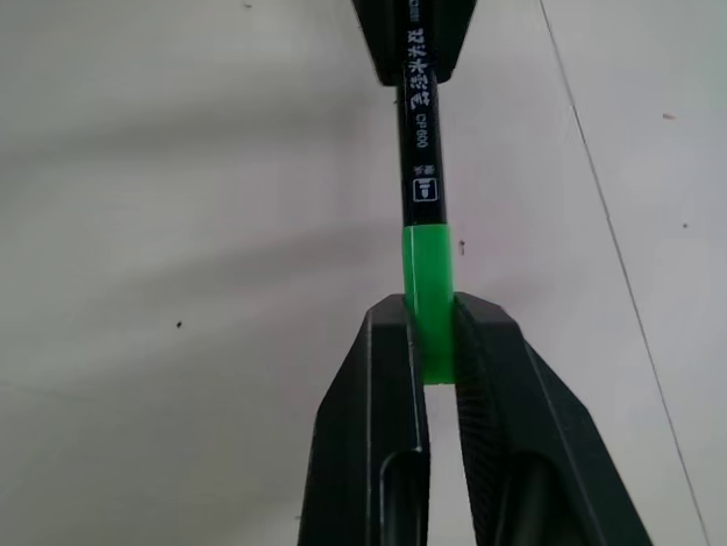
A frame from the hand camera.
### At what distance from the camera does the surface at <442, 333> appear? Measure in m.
Around 0.094 meters.

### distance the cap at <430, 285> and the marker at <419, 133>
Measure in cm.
Best guess: 3.6 centimeters.

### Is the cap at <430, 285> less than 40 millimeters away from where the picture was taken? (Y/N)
N

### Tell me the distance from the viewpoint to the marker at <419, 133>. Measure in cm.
About 10.4 centimeters from the camera.

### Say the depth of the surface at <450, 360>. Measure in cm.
Maybe 9.3 centimeters.

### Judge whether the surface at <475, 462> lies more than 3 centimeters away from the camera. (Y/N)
Y

